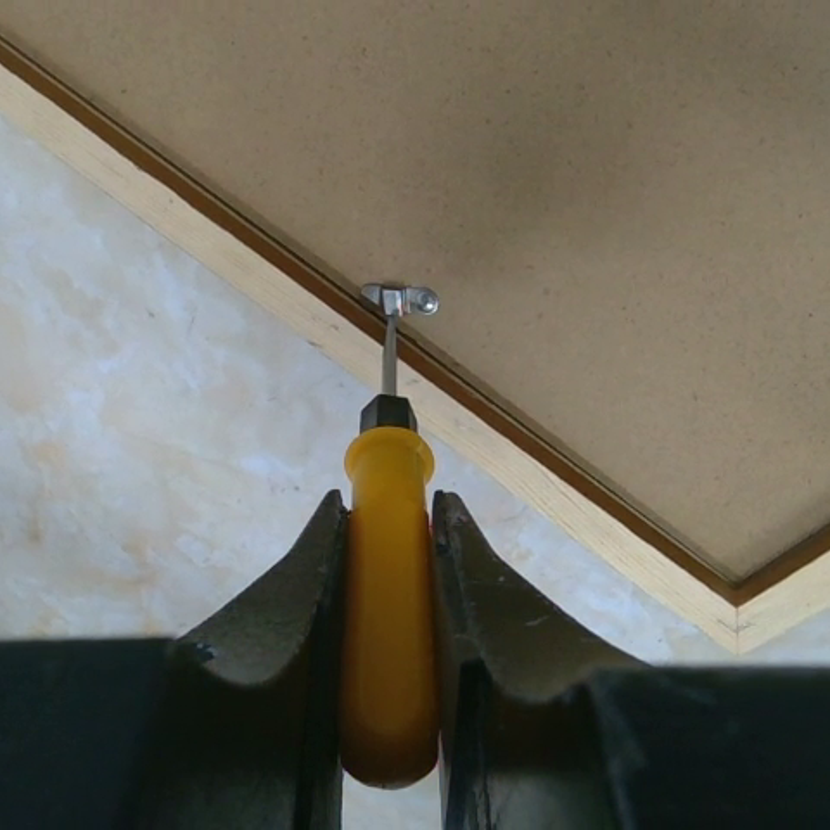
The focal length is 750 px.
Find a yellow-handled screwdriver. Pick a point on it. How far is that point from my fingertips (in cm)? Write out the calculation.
Where the fingertips would meet: pixel (396, 512), depth ≈ 14.9 cm
Yellow-handled screwdriver: pixel (391, 692), depth ≈ 10.0 cm
Forward = object depth - fingertip depth = 10.0 - 14.9 = -4.9 cm
Right of the fingertips ≈ -0.1 cm
Down from the fingertips ≈ 1.8 cm
Straight-line distance = sqrt(forward^2 + right^2 + down^2) = sqrt((-4.9)^2 + (-0.1)^2 + 1.8^2) = 5.2 cm
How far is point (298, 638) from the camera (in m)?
0.082
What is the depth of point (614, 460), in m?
0.215
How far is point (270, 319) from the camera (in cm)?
24.3
